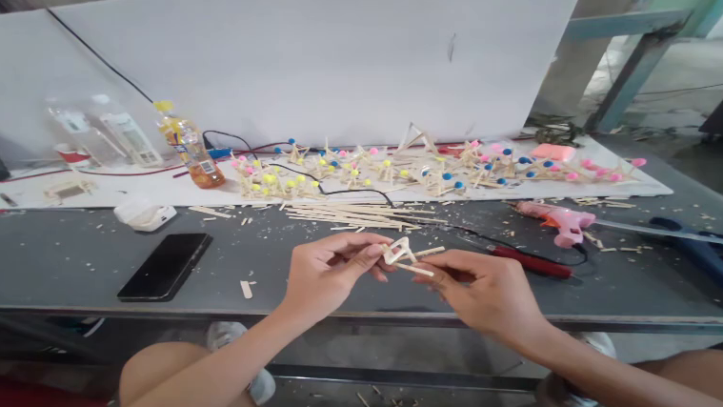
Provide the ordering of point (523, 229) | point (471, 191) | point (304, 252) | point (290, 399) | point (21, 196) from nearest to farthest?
point (304, 252), point (523, 229), point (471, 191), point (21, 196), point (290, 399)

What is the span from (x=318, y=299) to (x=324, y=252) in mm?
56

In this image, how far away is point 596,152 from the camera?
0.722 metres

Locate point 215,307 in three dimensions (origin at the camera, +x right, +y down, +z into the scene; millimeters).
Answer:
(-201, 188, 382)

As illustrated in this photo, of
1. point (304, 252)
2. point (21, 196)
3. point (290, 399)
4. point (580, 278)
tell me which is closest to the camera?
point (304, 252)

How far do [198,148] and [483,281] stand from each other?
0.631 metres

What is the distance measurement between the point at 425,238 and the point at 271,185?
335mm

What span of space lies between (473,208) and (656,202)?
0.298m

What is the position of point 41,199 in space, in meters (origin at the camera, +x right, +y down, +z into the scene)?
(-0.779, -0.014, 0.700)

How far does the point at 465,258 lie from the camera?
259 millimetres

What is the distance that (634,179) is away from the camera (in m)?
0.570

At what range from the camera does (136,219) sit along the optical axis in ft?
1.780

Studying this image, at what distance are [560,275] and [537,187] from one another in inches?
11.03

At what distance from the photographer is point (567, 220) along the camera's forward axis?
457 mm

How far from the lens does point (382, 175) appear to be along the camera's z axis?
2.162 feet

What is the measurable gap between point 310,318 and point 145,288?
30.6 cm

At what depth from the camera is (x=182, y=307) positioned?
38.5cm

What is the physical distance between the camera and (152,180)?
0.749m

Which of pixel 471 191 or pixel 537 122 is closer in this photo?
pixel 471 191

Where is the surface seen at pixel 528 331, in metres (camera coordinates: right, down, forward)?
(0.130, 0.134, 0.229)

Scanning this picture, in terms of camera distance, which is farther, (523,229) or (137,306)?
(523,229)

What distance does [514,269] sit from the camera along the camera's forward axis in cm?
24.9

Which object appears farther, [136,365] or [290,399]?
[290,399]
